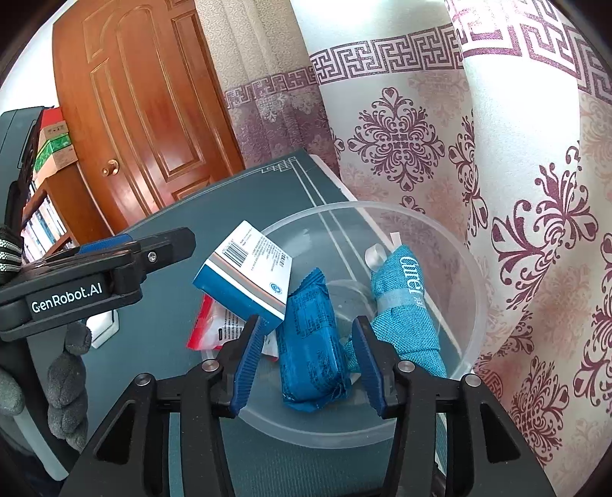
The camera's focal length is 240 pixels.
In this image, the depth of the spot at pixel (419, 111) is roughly 21.8 cm.
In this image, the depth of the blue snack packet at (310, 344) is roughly 14.2 cm.
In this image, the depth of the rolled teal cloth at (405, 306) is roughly 13.3 cm.
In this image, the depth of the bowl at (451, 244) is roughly 17.0 cm.
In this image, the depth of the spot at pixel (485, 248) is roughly 12.1 cm.
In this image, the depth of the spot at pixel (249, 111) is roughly 45.8 cm.
